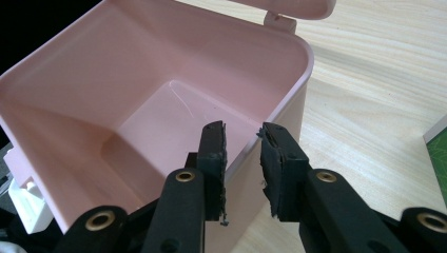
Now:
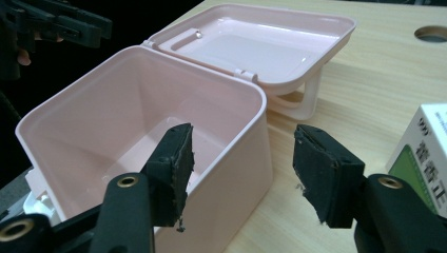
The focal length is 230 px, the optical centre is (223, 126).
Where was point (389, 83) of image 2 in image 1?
[427, 40]
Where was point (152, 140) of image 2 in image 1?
[153, 107]
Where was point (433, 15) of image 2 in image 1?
out of view
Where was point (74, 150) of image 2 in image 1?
[64, 120]
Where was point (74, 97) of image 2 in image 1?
[57, 56]
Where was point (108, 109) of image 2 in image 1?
[100, 70]
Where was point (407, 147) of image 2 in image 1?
out of view
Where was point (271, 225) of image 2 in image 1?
hidden
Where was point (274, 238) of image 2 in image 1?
hidden
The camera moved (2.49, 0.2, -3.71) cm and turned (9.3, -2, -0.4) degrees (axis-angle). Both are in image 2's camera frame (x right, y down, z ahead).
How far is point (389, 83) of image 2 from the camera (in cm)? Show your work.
Same point in image 1: (427, 40)
Lens distortion: small
Corrected for the turn = (427, 40) rotated by (-9.3, 2, 0.4) degrees = (432, 80)
Parallax in x = 432 - 389 = 43 px
Pixels from centre = 432 - 223 = 209 px
Depth = (focal length × move right - pixels from centre × move ahead) / parallax = (230 × 2.49 - 209 × (-3.71)) / 43 = (572.7 - (-775.39)) / 43 = 1348.09 / 43 = 31.4 cm
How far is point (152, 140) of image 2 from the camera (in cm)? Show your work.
Same point in image 1: (153, 107)
Lens distortion: small
Corrected for the turn = (153, 107) rotated by (-9.3, 2, 0.4) degrees = (162, 144)
Parallax in x = 162 - 152 = 10 px
Pixels from centre = 162 - 223 = -61 px
Depth = (focal length × move right - pixels from centre × move ahead) / parallax = (230 × 2.49 - (-61) × (-3.71)) / 10 = (572.7 - 226.31) / 10 = 346.39 / 10 = 34.6 cm
